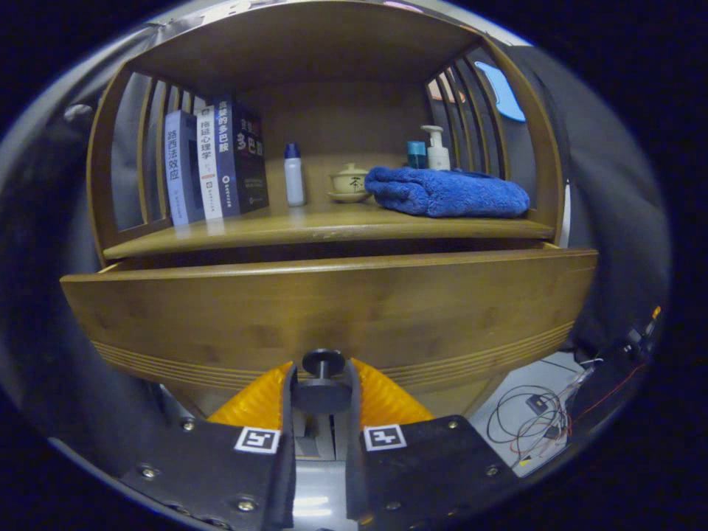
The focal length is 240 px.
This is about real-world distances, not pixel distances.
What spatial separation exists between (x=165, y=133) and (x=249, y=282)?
40.0 cm

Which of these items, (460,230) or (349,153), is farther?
(349,153)

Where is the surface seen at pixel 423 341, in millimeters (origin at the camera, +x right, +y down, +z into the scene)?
(49, 58, 152)

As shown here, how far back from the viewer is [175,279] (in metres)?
0.127

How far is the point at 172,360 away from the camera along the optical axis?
0.483ft

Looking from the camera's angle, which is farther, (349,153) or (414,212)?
(349,153)

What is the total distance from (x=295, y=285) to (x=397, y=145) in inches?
19.91

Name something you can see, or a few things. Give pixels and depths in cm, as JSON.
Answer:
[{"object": "small white bottle", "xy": [294, 175], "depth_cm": 39.9}, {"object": "countertop", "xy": [318, 230], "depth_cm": 18.9}, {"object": "wide drawer", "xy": [326, 310], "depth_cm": 13.9}, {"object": "pump bottle", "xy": [436, 149], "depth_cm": 40.8}, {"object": "folded blue towel", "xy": [448, 192], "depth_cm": 21.2}, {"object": "dark round knob", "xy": [322, 365], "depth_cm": 13.6}]

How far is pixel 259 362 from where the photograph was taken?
147 mm

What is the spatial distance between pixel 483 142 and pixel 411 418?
42.5 centimetres

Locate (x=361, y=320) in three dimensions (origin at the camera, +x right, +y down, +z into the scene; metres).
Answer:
(0.005, 0.038, 0.142)

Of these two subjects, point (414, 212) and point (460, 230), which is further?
point (414, 212)

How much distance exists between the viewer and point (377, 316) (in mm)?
142

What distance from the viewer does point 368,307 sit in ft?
0.459

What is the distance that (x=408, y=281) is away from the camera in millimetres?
137

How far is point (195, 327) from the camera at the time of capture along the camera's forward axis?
138 millimetres

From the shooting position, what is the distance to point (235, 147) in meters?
0.326

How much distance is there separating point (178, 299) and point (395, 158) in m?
0.529
